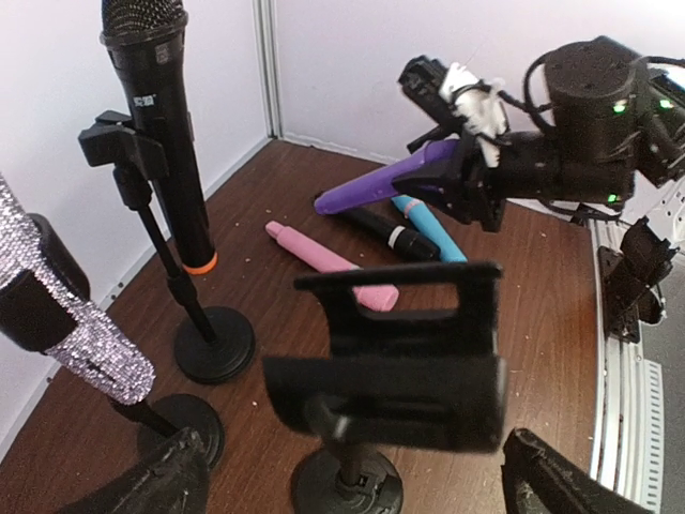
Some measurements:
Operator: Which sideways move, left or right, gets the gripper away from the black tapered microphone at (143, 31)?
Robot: right
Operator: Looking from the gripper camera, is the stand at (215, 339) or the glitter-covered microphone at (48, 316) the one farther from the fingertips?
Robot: the stand
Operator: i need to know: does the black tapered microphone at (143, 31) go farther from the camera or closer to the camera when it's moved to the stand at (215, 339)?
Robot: farther
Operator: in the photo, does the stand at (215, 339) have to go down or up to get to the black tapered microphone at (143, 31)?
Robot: up
